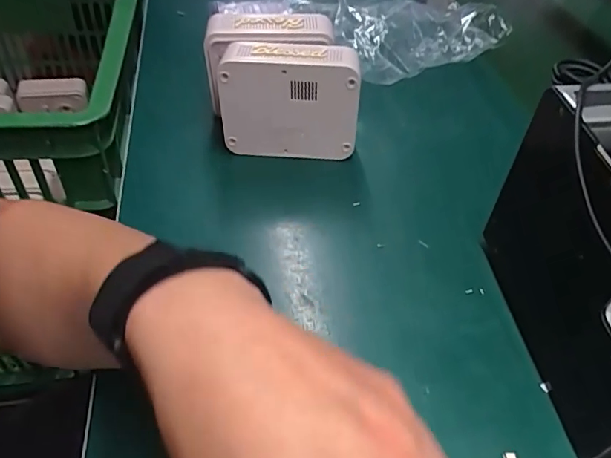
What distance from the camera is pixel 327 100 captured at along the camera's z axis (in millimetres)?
432

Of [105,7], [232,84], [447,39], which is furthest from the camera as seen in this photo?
[105,7]

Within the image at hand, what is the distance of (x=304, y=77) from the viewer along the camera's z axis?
0.418m

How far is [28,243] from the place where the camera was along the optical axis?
28.8cm

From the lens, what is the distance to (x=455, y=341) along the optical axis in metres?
0.341

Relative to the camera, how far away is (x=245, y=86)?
0.433 meters

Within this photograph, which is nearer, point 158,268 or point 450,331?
point 158,268

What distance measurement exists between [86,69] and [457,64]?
2.640 ft

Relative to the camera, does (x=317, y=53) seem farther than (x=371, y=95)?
No

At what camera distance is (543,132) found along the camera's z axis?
315mm

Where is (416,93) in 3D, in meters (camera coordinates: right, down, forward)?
(0.128, -0.155, 0.552)

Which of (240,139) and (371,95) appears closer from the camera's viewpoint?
(240,139)

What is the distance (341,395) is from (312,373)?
0.012 m

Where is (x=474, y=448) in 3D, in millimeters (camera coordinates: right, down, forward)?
(103, 134, 286)

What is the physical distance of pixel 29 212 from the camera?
0.299 meters

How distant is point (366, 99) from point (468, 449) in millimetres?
382

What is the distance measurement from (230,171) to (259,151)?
0.176ft

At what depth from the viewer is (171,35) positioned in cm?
75.0

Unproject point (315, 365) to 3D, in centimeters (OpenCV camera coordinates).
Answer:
(0.3, 4.8, 16.7)

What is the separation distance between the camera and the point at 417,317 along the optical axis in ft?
1.155

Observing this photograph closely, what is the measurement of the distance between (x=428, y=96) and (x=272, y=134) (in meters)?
0.204

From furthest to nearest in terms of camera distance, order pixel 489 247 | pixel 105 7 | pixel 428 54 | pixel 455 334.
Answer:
pixel 105 7 → pixel 428 54 → pixel 489 247 → pixel 455 334

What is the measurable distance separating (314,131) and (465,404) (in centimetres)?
27.4
